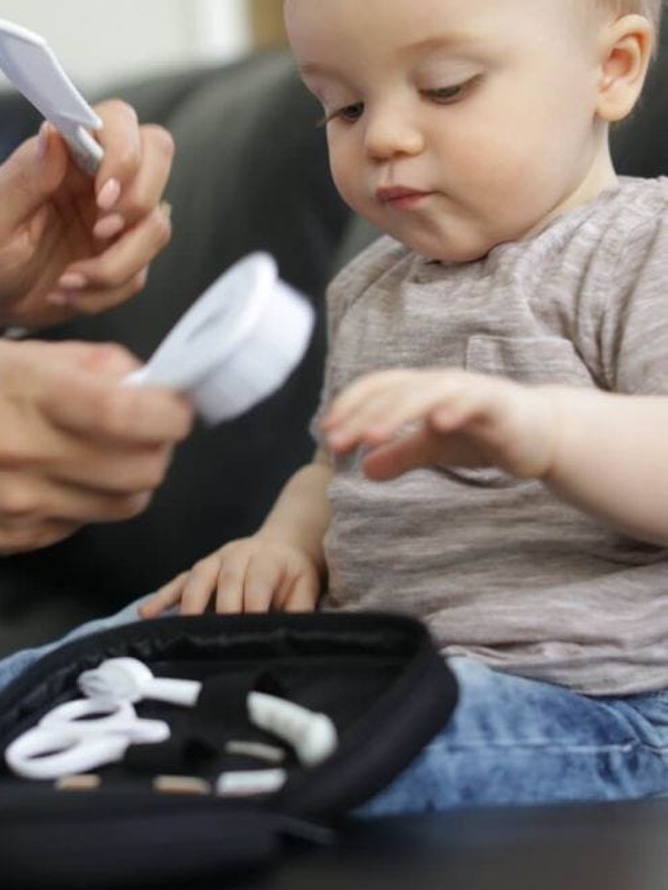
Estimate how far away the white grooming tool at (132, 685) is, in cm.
98.3
